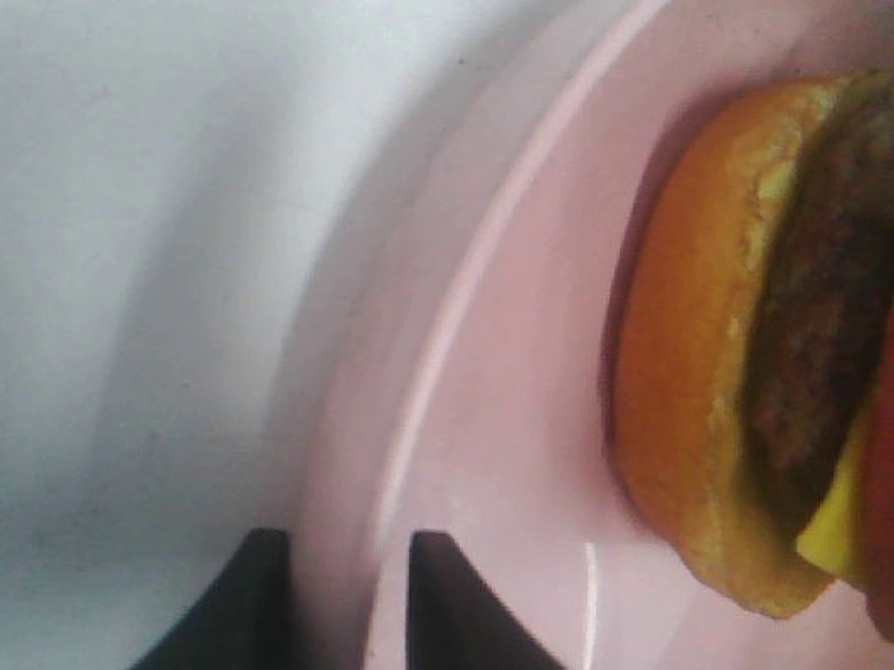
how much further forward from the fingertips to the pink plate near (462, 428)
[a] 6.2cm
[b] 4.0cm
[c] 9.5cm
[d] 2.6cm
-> d
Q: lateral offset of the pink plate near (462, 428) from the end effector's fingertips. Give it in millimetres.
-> 18mm right
